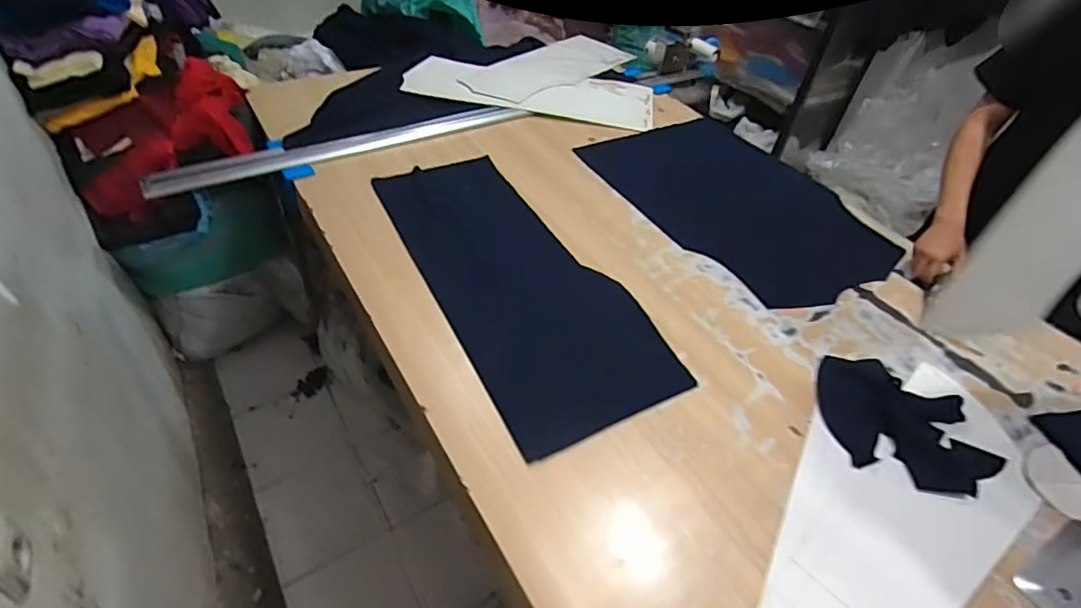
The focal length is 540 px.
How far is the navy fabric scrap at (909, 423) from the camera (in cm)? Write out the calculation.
Edge pixels: (815, 381), (1005, 464)
True size: about 35.5 cm
Size in the image = sqrt((1005 - 815)^2 + (464 - 381)^2) = 207 px
Depth = focal length * true size / size in the image = 540 * 35.5 / 207 = 92.6 cm
